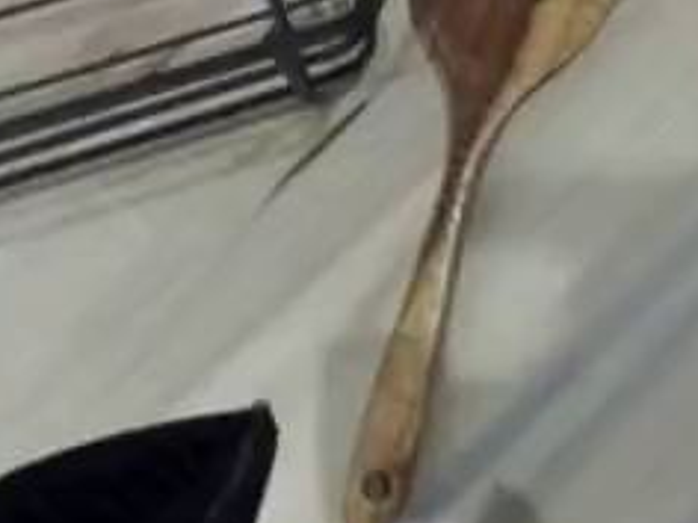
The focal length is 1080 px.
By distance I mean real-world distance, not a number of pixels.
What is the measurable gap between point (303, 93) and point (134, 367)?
0.363 feet

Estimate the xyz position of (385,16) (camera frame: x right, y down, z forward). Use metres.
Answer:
(0.014, -0.086, 0.390)

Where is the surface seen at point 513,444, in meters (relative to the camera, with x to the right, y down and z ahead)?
(0.056, 0.062, 0.361)

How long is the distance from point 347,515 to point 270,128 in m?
0.14

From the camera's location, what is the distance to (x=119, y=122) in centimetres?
39.2

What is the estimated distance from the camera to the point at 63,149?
0.39 m

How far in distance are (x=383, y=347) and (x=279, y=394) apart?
3.8 cm

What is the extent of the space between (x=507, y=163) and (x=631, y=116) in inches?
1.85

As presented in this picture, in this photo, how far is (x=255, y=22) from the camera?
0.39m

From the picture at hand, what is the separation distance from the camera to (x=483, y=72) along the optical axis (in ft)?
1.23

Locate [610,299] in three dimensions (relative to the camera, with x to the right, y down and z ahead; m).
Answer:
(0.090, 0.013, 0.365)

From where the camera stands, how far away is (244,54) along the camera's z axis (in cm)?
39.1

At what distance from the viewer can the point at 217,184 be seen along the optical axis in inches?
15.24

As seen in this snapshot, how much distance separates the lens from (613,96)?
1.236 feet

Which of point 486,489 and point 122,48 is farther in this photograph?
point 122,48

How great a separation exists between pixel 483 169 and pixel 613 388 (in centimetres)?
8.8

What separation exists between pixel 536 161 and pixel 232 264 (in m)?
0.11

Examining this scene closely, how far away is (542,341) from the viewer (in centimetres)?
36.6

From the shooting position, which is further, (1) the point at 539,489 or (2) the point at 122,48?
(2) the point at 122,48

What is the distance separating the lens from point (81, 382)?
381mm

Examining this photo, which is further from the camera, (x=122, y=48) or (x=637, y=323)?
(x=122, y=48)
